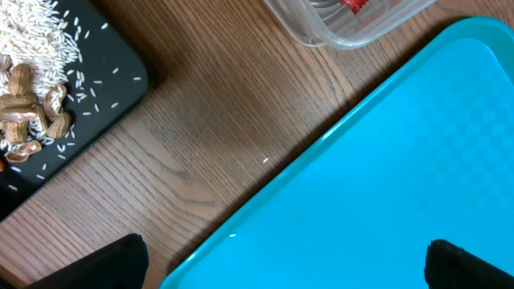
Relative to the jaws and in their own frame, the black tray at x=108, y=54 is 13.9 centimeters to the left, 3.7 centimeters up and 16.4 centimeters forward.
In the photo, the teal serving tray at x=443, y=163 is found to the right of the gripper.
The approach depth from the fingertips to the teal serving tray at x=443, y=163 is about 17.4 centimeters.
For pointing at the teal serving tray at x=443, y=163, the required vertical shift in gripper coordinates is down.
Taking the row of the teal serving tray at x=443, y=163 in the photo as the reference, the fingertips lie below it.
